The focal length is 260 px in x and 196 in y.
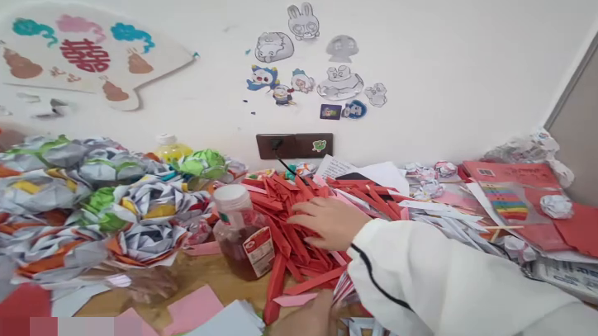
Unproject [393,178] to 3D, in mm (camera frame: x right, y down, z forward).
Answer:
(210, 32, 558)

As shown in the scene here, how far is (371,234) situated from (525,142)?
1.808 ft

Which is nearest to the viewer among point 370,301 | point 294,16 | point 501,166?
point 370,301

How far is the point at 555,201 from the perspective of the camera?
16.49 inches

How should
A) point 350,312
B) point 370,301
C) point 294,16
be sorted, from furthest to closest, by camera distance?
point 294,16, point 350,312, point 370,301

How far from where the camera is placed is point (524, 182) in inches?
20.36

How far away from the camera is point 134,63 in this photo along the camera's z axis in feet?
1.668

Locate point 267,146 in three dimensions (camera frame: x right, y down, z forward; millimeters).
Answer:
(-68, -66, 618)

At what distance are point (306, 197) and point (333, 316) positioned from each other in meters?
0.233

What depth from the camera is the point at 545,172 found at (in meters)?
0.538

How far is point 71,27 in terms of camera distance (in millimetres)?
465

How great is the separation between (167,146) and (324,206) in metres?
0.348

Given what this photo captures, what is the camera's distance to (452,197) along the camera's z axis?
0.537 metres

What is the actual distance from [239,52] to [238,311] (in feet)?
1.743

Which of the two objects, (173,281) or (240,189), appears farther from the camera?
(173,281)

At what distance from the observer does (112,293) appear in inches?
17.76

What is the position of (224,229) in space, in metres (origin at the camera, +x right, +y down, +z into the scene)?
(-0.091, 0.104, 0.375)

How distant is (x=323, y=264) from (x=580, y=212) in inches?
20.52

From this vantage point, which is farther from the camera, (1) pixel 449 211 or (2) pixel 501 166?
(2) pixel 501 166

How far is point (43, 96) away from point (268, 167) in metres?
0.440

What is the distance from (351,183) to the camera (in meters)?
0.541

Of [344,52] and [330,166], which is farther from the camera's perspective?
[330,166]

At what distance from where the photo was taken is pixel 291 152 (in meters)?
0.623
